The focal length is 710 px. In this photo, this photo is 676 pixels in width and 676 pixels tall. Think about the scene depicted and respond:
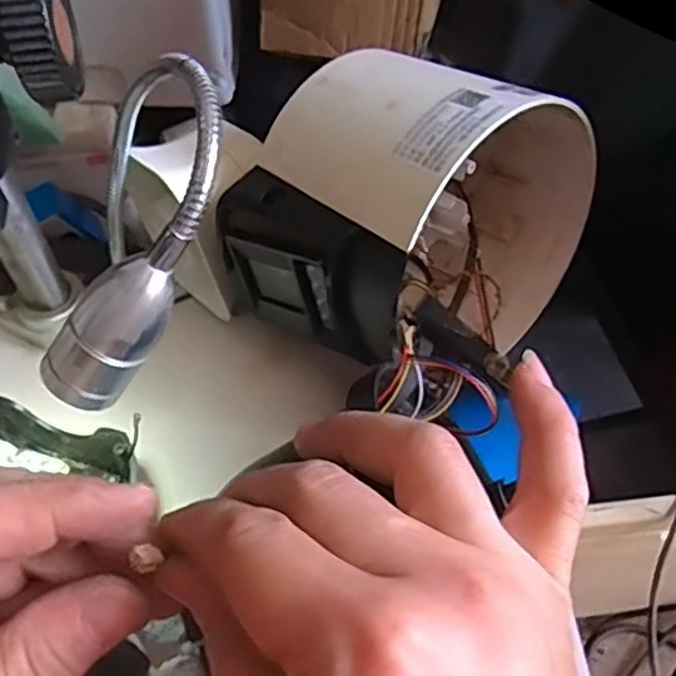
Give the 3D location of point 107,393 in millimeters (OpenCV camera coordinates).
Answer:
(-84, 20, 257)

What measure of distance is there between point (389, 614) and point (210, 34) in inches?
28.96

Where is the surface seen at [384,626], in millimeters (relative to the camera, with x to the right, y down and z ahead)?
(9, 55, 135)

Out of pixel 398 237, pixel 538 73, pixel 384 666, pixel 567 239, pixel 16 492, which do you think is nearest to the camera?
pixel 384 666

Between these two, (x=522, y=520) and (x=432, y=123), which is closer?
(x=522, y=520)

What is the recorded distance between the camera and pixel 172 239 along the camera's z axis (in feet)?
0.750

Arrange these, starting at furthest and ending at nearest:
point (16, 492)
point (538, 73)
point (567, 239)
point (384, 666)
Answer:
point (538, 73) > point (567, 239) > point (16, 492) > point (384, 666)

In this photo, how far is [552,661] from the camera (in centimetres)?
15.8

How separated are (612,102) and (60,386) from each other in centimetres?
94.9

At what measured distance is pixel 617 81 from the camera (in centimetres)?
98.3

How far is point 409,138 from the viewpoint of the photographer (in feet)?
0.929

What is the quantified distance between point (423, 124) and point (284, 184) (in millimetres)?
70

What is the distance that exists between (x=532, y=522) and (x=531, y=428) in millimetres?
25

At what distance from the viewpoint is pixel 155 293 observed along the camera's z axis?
9.34 inches

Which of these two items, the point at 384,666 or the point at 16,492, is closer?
the point at 384,666

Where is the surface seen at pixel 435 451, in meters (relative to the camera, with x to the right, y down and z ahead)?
(0.025, 0.029, 0.179)

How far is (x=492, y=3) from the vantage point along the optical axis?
89.6 cm

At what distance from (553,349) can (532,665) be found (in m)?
0.449

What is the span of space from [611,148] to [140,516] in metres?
0.994

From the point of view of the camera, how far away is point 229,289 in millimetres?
389

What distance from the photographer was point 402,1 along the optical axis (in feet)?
2.471

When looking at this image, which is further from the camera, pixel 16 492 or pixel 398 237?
pixel 398 237

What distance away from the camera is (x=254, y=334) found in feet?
1.322
